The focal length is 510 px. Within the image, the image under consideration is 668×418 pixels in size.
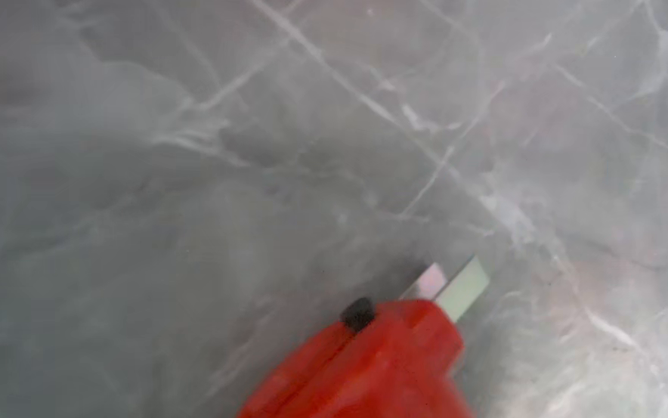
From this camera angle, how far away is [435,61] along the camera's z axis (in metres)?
0.11

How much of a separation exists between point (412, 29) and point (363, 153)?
1.06 inches

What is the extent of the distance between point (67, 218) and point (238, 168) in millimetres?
26

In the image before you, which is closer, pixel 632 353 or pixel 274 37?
pixel 274 37

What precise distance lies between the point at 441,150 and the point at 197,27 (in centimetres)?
5.0

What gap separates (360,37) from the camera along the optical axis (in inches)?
4.06

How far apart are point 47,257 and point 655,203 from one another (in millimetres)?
140

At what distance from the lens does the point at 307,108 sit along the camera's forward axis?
0.327 feet

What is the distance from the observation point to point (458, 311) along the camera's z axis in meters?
0.11

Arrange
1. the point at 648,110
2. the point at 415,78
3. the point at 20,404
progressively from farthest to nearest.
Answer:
the point at 648,110
the point at 415,78
the point at 20,404

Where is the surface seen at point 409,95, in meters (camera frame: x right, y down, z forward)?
(0.016, -0.022, 0.106)

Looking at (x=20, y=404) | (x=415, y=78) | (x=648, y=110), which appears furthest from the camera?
(x=648, y=110)

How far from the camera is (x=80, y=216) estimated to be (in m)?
0.09

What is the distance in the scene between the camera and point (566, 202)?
4.70 inches

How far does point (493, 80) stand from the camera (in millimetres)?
113

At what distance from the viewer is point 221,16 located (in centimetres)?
9.5

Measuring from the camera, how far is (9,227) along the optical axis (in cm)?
8.6

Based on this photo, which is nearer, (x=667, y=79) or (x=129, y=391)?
(x=129, y=391)

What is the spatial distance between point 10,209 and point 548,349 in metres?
0.11

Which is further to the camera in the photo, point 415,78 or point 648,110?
point 648,110

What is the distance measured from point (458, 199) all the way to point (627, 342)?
67 millimetres

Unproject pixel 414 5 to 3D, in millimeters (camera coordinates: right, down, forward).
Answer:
(17, -39, 107)

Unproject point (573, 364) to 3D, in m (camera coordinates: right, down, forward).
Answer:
(0.062, 0.038, 0.119)
